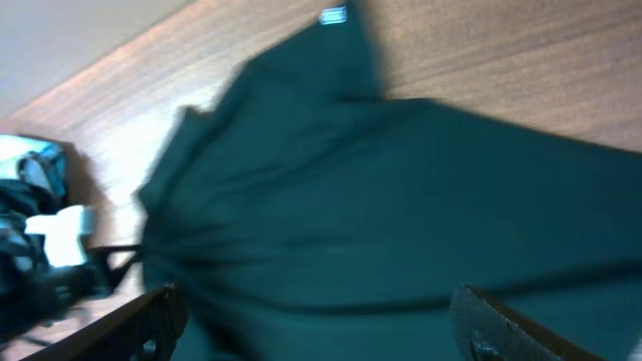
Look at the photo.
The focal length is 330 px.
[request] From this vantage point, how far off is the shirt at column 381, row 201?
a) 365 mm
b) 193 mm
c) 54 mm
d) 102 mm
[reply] a
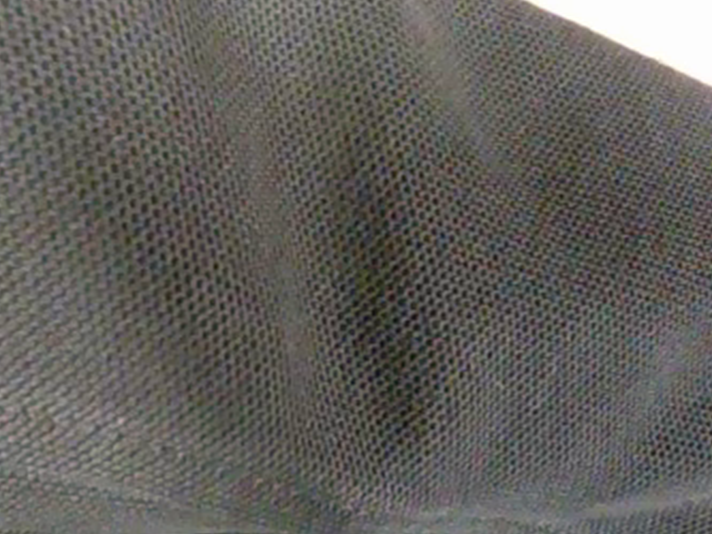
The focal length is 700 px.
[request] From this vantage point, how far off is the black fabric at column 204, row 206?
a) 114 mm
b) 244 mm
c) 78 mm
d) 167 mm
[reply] c
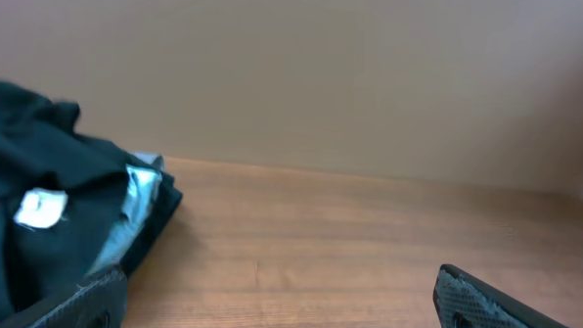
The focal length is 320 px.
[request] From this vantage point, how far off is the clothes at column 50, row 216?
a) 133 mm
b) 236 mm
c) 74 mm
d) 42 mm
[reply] b
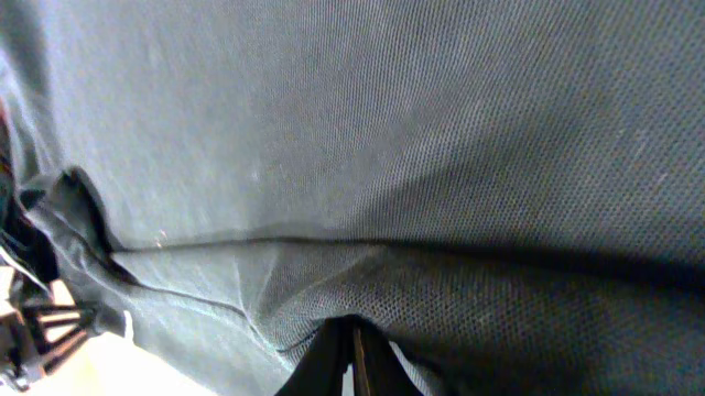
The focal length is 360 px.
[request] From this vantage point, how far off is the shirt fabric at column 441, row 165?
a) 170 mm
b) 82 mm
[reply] b
